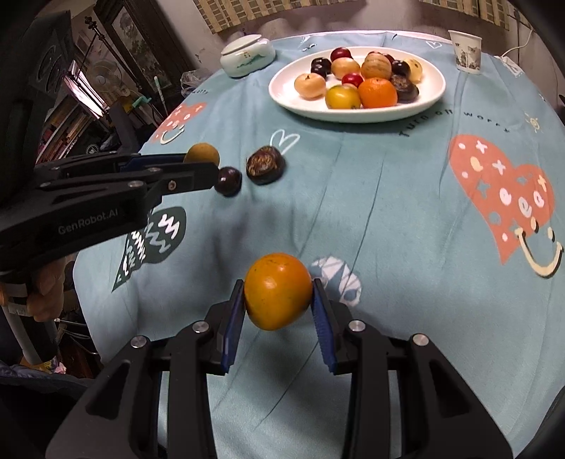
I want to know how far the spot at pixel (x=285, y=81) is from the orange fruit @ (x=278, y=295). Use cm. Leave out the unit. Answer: 32.7
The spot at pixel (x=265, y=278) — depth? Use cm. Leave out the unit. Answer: 10.5
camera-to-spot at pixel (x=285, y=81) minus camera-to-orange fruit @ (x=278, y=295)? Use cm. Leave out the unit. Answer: 18.6
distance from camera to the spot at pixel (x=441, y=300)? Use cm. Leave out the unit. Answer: 11.6
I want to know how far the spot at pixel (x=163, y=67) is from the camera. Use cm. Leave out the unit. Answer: 106.6
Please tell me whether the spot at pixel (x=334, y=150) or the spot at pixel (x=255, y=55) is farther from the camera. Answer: spot at pixel (x=255, y=55)
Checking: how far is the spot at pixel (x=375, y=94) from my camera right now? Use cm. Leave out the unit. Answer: 18.0
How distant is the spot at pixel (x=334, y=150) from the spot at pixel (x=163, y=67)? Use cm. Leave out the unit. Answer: 165.3
